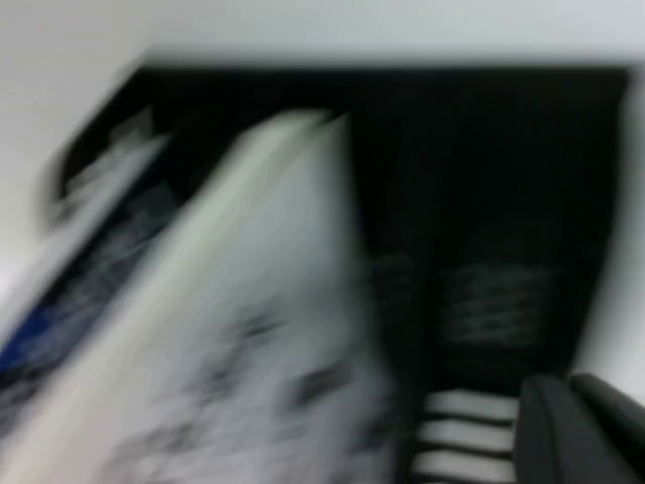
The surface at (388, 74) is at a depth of 30.3 cm.
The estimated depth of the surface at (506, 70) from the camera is 28.4 cm.
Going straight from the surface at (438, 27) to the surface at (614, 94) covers 8.5 cm.
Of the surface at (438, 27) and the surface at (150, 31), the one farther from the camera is the surface at (150, 31).
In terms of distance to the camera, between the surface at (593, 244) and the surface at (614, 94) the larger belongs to the surface at (593, 244).
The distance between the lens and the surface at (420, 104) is 30.7 cm.
